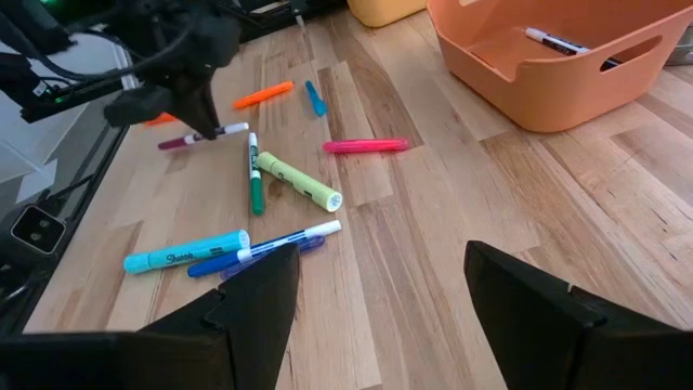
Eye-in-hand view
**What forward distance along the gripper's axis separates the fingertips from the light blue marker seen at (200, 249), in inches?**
6.9 in.

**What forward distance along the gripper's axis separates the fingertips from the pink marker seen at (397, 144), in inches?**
9.5 in.

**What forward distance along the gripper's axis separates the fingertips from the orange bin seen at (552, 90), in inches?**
6.8 in.

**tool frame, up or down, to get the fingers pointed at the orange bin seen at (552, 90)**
Up.

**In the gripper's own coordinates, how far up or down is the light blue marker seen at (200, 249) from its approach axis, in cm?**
9.7 cm down.

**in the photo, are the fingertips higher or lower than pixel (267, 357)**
Higher.

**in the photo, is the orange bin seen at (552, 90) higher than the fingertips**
Yes.

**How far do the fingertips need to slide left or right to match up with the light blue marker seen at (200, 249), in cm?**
14.5 cm left.

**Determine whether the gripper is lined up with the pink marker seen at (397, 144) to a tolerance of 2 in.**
Yes.

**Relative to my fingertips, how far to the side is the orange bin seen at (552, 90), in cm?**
13.6 cm right.

